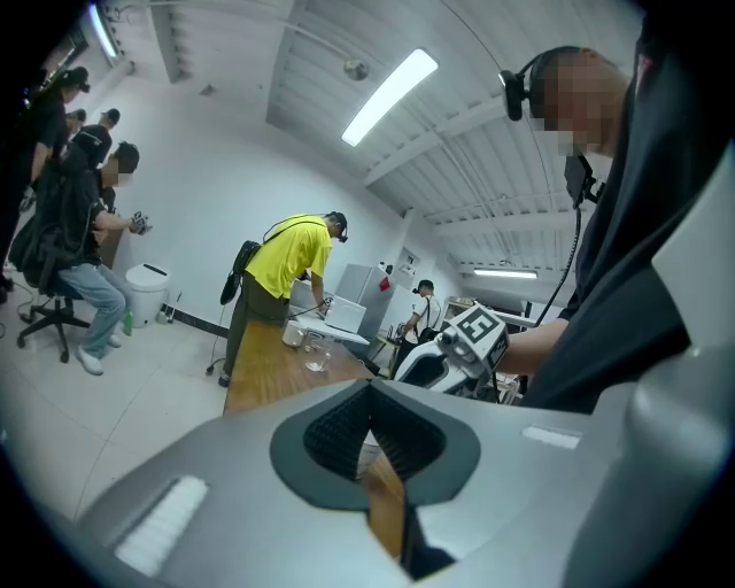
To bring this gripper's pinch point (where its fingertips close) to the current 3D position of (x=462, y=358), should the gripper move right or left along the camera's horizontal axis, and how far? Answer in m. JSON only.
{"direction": "right", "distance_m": 0.136}

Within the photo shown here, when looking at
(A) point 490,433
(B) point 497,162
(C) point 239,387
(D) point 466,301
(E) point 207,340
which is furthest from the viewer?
(D) point 466,301

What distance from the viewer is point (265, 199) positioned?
5.829ft

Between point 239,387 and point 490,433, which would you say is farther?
point 239,387

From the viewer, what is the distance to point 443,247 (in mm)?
3523

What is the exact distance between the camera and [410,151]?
5.113 ft

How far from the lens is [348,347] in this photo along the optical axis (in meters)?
1.93

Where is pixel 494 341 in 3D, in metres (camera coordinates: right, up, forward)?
(0.176, -0.067, 0.201)

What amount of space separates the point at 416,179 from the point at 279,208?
6.146ft

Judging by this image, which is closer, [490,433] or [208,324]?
[490,433]

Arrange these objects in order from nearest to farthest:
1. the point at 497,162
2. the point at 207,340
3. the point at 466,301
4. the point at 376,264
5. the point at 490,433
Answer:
the point at 490,433 → the point at 497,162 → the point at 207,340 → the point at 376,264 → the point at 466,301

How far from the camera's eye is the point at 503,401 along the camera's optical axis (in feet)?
6.92

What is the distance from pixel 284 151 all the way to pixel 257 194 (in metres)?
0.70

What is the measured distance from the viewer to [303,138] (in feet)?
5.98

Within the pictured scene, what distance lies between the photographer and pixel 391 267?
7.636 feet

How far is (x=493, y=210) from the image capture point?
197.1 cm

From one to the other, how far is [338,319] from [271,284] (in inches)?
24.30

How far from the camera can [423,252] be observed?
2930 mm

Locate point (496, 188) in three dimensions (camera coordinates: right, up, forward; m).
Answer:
(1.585, 1.270, 1.622)

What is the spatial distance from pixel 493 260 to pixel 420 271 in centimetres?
171.2

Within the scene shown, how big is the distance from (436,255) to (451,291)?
1.19 meters

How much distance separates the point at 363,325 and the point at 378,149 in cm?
224.6

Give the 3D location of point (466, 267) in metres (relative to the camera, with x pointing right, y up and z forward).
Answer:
(2.410, 0.626, 3.789)

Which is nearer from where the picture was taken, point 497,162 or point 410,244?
point 497,162

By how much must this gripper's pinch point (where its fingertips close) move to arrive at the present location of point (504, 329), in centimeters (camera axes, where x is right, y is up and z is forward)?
(18.9, 0.2, 9.6)

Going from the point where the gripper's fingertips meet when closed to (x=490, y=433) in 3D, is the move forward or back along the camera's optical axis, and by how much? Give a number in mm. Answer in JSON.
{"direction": "back", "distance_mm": 62}

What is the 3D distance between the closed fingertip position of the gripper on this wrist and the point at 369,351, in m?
2.33
